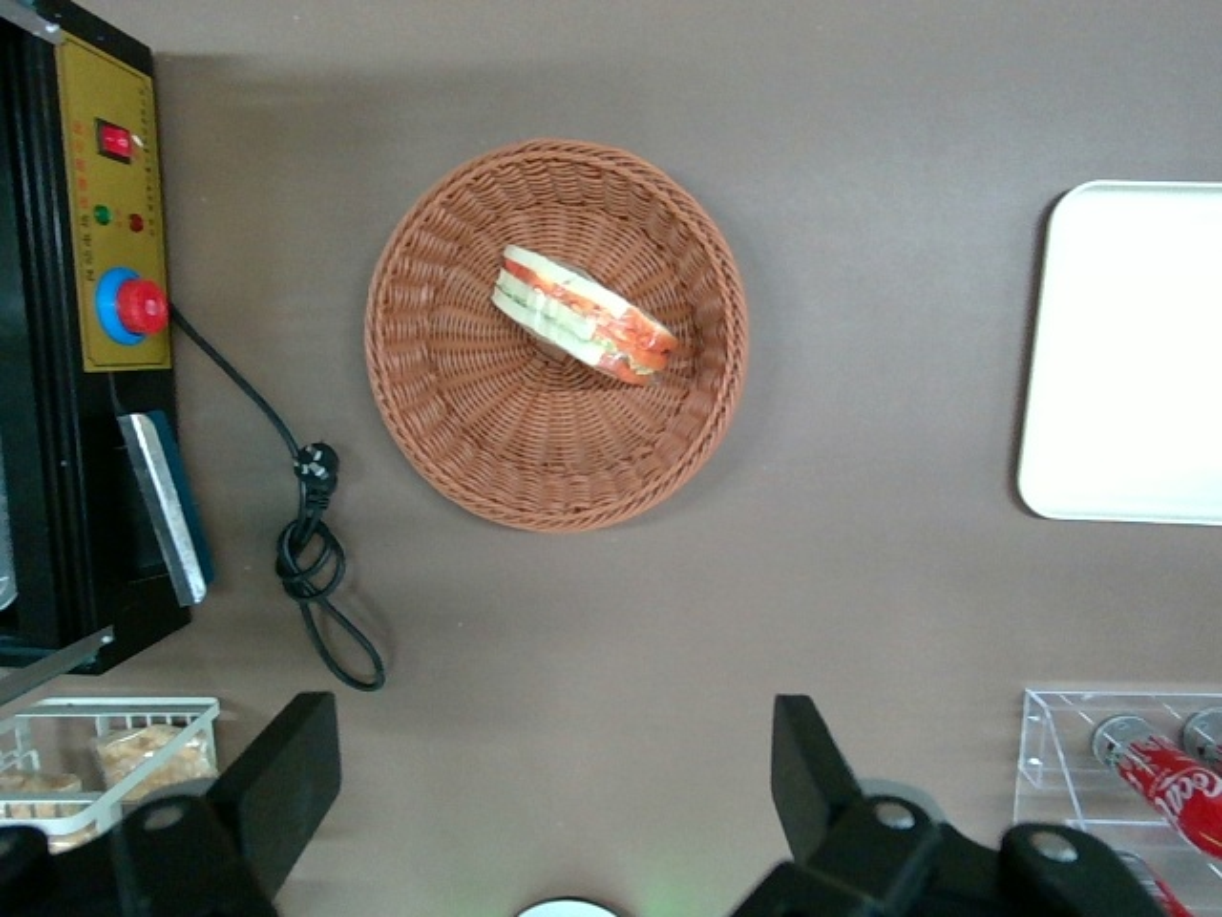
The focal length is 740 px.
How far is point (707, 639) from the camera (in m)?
0.65
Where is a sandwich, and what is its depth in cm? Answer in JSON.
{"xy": [583, 316], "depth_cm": 49.3}
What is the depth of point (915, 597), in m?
0.63
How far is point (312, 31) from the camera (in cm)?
58.9
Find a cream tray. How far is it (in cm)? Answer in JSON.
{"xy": [1127, 363], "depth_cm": 58.8}
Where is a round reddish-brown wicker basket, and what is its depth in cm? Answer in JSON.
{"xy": [478, 440], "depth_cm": 61.6}
